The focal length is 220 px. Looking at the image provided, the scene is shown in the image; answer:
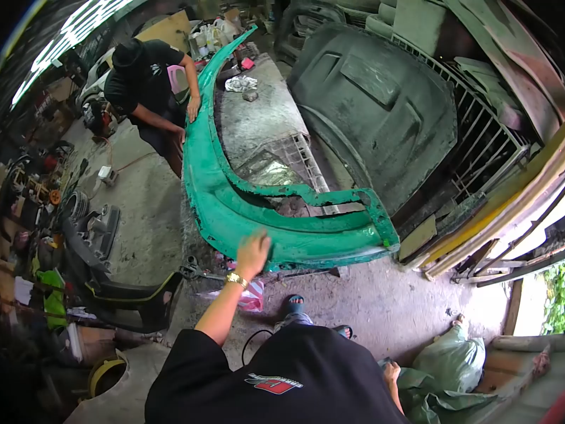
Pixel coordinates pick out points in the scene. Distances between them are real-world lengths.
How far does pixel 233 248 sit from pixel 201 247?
19.0 centimetres

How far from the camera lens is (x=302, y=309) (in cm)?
135.1

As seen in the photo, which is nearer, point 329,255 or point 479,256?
point 329,255

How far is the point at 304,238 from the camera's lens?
1.851 ft

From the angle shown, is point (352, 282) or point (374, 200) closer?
point (374, 200)

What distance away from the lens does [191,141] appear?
1100 mm

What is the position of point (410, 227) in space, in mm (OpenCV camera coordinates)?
(877, 105, 1307)

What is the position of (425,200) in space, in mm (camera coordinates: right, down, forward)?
(942, -83, 1212)

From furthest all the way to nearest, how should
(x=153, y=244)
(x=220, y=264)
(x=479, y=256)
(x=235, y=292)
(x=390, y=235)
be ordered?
(x=153, y=244) > (x=479, y=256) > (x=220, y=264) > (x=235, y=292) > (x=390, y=235)

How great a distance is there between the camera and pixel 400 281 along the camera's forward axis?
4.328 ft

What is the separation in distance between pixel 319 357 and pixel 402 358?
1.31m

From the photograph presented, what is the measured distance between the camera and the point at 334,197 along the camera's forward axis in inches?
19.92

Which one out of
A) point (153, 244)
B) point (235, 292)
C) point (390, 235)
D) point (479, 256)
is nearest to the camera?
point (390, 235)

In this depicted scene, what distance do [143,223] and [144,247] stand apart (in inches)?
13.70

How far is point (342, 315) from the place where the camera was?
1.30m

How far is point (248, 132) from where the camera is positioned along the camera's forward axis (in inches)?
41.37

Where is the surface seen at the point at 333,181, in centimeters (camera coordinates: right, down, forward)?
(44.0, -26.0, 181.9)

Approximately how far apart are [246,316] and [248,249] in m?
1.07

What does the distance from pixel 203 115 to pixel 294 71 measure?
135.6 centimetres

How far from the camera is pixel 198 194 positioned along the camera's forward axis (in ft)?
2.92

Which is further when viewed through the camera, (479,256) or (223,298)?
(479,256)

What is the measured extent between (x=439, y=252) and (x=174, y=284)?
187.3cm

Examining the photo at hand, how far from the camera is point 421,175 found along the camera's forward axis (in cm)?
107.0
